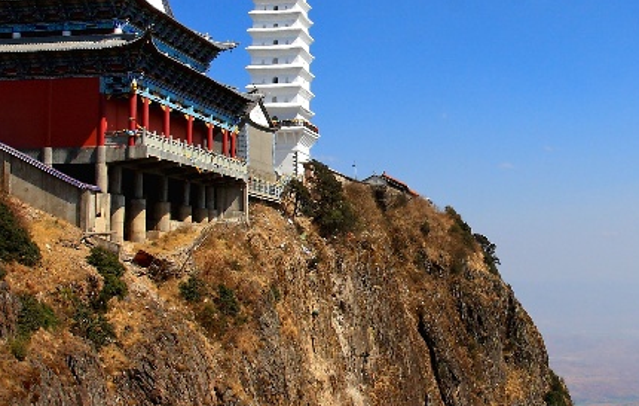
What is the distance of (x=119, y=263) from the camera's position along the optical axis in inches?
1249

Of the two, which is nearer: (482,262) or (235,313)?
(235,313)

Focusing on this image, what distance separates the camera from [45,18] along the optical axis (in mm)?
38048

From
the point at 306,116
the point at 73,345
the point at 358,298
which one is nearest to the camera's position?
the point at 73,345

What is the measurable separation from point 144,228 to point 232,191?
25.9 ft

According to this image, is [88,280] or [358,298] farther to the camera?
[358,298]

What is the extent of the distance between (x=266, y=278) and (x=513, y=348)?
28.6m

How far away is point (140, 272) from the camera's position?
33.5 m

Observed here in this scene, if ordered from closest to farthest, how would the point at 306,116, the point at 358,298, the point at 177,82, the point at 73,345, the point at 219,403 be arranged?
1. the point at 73,345
2. the point at 219,403
3. the point at 177,82
4. the point at 358,298
5. the point at 306,116

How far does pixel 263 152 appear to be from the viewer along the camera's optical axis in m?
50.1

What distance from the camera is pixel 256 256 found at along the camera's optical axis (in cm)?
4142

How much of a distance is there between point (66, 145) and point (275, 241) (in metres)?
12.2

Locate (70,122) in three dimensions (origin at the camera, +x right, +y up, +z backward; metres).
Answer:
(-8.81, 2.87, -35.46)

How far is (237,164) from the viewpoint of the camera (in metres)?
42.4

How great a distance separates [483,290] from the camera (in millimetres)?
62485

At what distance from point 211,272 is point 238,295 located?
4.87 feet

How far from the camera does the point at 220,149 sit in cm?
4500

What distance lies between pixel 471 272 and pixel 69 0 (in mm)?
33676

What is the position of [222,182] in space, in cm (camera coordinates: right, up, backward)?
(-428, 93, -4360)

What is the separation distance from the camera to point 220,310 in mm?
36220

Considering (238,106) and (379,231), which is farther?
(379,231)

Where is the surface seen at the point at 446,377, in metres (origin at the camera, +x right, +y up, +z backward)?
(7.40, -10.12, -55.81)

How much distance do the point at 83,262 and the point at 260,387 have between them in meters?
9.51
